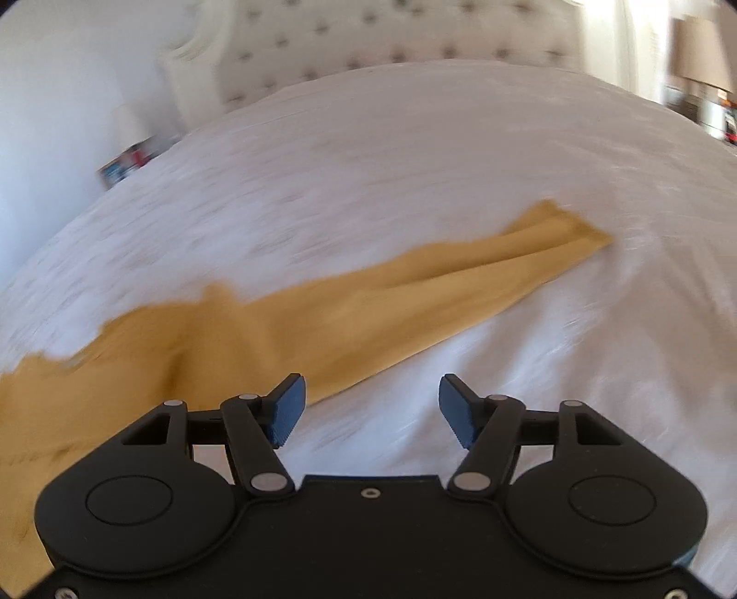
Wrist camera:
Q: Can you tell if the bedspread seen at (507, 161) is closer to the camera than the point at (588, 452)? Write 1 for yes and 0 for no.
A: 0
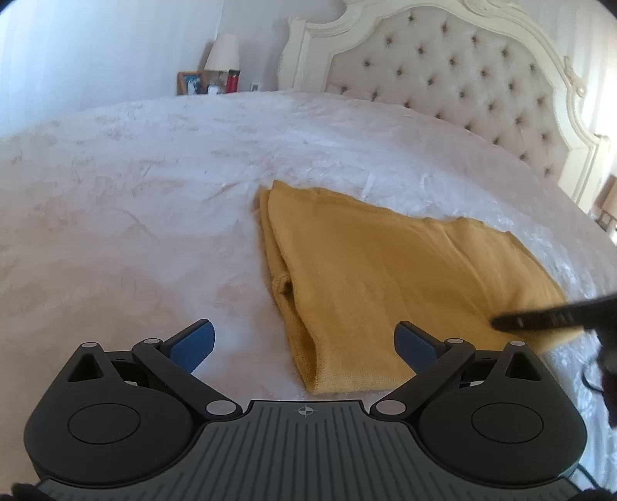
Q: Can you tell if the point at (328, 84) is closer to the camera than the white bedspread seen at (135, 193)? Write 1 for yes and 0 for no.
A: 0
